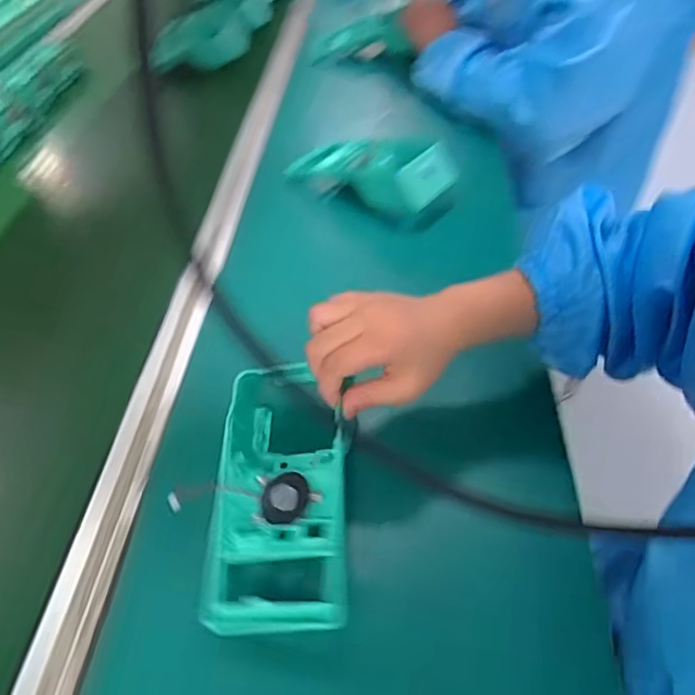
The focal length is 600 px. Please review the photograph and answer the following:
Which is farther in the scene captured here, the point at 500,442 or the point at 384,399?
the point at 500,442

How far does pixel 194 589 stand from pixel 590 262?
0.343 m

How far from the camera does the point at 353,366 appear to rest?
37.6 cm

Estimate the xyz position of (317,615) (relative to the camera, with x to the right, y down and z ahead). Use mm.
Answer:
(-17, 150, 334)

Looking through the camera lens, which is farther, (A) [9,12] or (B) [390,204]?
(A) [9,12]

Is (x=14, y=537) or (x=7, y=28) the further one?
(x=7, y=28)

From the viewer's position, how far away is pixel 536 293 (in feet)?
1.326

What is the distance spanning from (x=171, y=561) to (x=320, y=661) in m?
0.121

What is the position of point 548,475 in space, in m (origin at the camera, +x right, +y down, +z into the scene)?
(0.147, 0.093, 0.436)

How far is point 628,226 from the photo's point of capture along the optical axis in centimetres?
39.0

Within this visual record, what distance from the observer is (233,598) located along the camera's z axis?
351mm

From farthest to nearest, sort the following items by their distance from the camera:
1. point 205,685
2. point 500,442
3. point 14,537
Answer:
1. point 14,537
2. point 500,442
3. point 205,685

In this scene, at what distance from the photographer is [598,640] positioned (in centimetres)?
40.5

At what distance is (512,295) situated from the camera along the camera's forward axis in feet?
1.334

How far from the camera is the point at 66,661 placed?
35.8 centimetres

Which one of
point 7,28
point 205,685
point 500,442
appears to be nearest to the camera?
point 205,685

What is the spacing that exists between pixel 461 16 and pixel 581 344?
0.769m

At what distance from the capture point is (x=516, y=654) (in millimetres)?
409

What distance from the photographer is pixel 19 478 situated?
0.639 m

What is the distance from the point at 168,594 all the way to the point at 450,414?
236 millimetres

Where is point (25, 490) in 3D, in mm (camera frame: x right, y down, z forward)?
(-343, 152, 638)

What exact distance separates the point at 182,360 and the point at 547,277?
298 mm

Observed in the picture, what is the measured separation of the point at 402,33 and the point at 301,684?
36.29 inches
